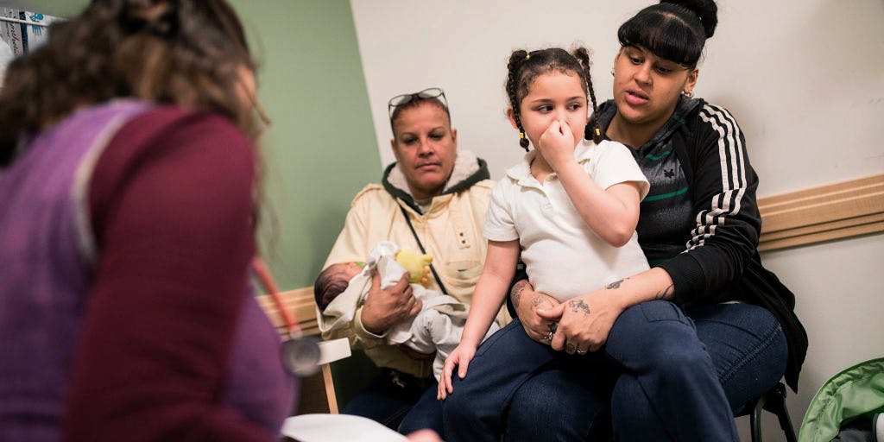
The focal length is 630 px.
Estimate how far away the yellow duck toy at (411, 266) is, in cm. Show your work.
Endpoints: (395, 259), (432, 259)
Physical size ≈ 10.7 cm
Size in the image = 432 - 395 = 37 px
Depth = focal length × physical size / size in the image = 630 × 10.7 / 37 = 182.2 cm
